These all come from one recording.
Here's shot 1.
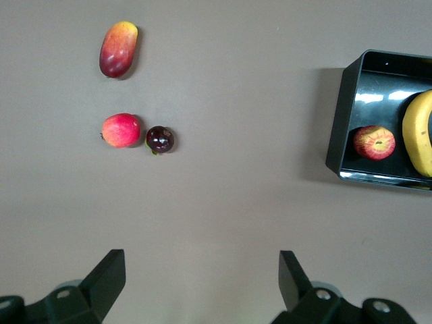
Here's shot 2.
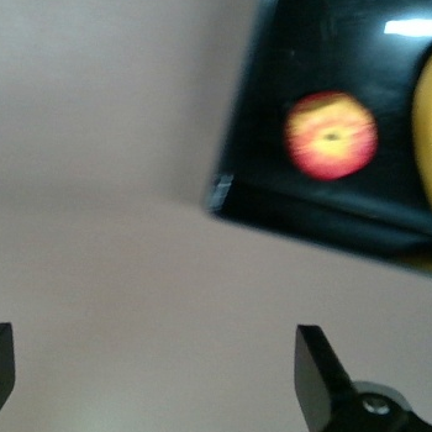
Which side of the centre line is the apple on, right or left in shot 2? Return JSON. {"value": "right"}
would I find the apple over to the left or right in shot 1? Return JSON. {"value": "right"}
